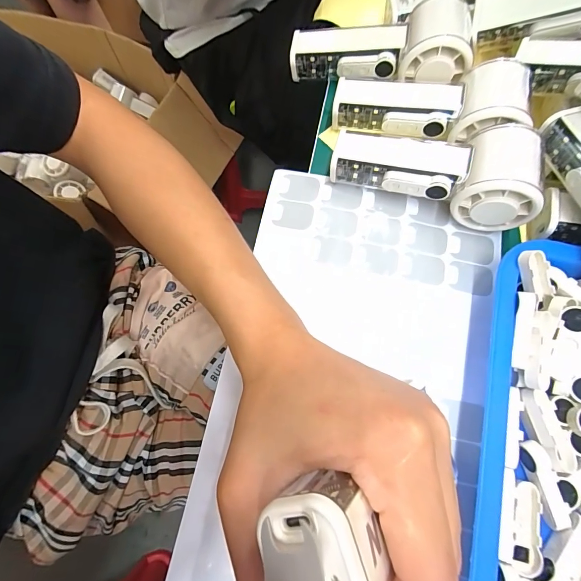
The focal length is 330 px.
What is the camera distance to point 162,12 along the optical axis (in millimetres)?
535

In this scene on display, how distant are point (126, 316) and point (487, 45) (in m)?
0.437

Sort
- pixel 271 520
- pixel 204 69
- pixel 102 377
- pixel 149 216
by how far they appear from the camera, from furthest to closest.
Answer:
pixel 204 69, pixel 102 377, pixel 149 216, pixel 271 520

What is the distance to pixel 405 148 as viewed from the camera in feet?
0.869

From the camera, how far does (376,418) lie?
0.365ft

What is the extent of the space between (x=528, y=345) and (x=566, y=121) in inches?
6.28

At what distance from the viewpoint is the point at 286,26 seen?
515 mm

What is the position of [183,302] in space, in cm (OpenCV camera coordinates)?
(-12.0, 1.4, 37.6)

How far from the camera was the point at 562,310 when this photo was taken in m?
0.222

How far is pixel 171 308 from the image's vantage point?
1.222 feet

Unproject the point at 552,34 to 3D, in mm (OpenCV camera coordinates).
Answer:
(207, -203, 264)

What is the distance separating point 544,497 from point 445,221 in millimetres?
199

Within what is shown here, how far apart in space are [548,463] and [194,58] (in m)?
0.694

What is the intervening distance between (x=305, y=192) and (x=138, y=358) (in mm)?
248

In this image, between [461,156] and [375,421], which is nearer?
[375,421]

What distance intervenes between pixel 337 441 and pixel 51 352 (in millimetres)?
300

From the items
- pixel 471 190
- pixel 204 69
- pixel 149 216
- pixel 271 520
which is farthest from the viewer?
pixel 204 69

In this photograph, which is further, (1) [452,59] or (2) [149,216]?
(1) [452,59]

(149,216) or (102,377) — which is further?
(102,377)

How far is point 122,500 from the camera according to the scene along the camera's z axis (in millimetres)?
359

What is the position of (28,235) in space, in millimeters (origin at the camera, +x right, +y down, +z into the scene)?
(-203, -42, 258)

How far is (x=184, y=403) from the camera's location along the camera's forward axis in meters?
0.348

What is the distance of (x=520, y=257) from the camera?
0.226 meters
